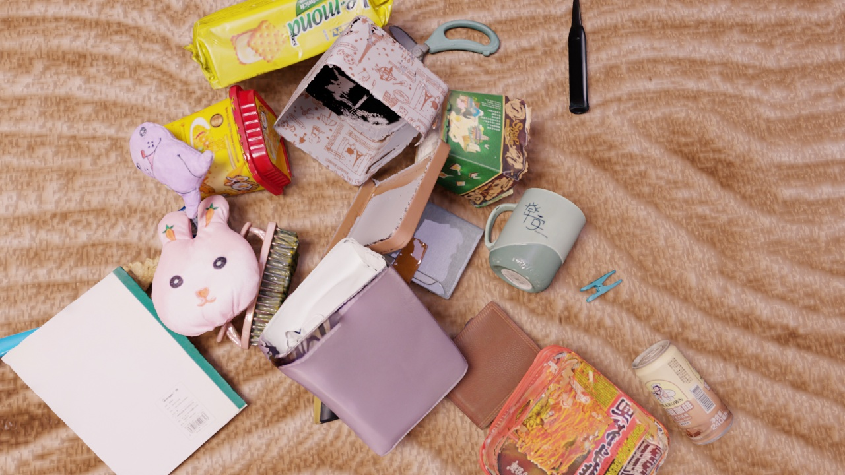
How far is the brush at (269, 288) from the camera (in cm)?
69.8
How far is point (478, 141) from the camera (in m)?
0.669
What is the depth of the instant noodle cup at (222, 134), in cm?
70.9
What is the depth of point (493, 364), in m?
0.706
